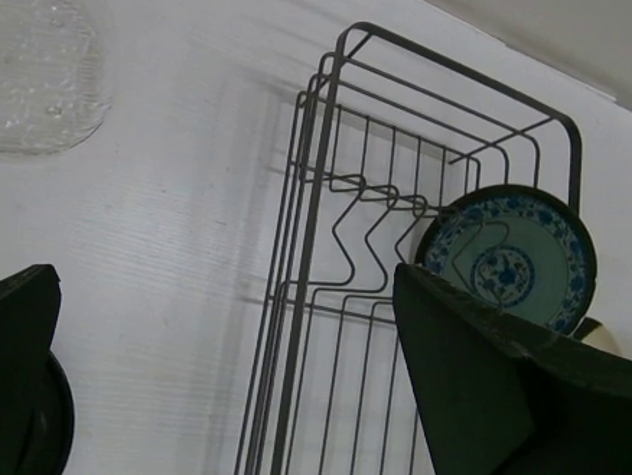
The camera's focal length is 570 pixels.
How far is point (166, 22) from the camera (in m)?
0.446
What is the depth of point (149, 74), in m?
0.435
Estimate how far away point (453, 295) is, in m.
0.113
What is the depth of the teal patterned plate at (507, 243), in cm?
46.7
